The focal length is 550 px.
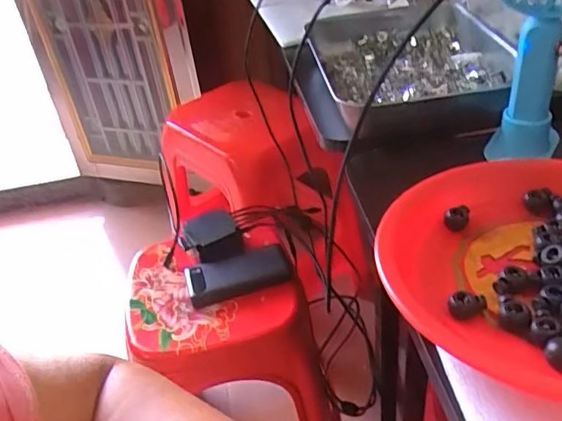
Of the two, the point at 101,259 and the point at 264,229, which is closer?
the point at 264,229

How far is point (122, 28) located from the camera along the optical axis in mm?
1256

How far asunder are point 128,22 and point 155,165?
0.394 metres

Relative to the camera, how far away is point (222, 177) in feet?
3.629

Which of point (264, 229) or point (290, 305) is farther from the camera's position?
point (264, 229)

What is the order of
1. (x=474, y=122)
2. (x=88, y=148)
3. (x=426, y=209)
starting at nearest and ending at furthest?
1. (x=426, y=209)
2. (x=474, y=122)
3. (x=88, y=148)

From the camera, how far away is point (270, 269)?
32.55 inches

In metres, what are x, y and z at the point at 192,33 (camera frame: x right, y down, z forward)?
(-0.226, -0.454, 1.409)

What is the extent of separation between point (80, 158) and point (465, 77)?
1327mm

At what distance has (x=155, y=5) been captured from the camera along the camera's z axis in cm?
116.7

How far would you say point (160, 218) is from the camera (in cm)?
165.8

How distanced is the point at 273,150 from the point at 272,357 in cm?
43.1

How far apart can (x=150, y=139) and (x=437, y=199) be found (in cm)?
121.6

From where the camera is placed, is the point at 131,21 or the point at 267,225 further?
the point at 131,21

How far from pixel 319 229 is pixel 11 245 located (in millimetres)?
1144

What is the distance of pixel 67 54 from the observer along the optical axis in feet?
4.559

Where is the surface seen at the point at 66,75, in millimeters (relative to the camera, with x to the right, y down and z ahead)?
(-558, -351, 1430)

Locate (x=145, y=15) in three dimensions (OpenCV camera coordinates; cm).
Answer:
(-29.5, -42.4, 119.5)

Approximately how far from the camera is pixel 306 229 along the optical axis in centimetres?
98.9

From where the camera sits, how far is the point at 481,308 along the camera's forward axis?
337 mm

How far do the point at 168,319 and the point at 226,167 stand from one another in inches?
14.59

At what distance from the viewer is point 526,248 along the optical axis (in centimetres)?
38.8

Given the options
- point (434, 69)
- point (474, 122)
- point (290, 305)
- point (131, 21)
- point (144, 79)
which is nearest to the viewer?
point (474, 122)
